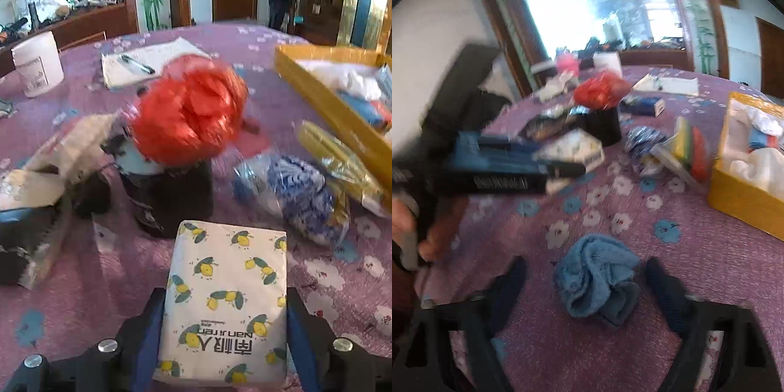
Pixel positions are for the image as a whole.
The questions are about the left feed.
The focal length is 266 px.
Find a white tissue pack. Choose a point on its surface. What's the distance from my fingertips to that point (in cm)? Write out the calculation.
Where the fingertips would meet: at (224, 294), depth: about 13.1 cm
White tissue pack: at (226, 296), depth: about 10.6 cm
Forward = object depth - fingertip depth = 10.6 - 13.1 = -2.5 cm
Right of the fingertips: about 0.1 cm
Down from the fingertips: about -0.6 cm
Total distance = sqrt(forward^2 + right^2 + down^2) = sqrt((-2.5)^2 + 0.1^2 + (-0.6)^2) = 2.6 cm
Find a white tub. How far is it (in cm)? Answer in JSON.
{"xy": [36, 63], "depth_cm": 30.2}
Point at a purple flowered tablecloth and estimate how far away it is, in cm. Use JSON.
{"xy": [54, 322], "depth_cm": 13.2}
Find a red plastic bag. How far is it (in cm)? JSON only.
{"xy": [192, 119], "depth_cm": 11.3}
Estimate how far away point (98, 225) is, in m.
0.173
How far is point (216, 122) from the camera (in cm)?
11.6
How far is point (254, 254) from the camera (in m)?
0.117
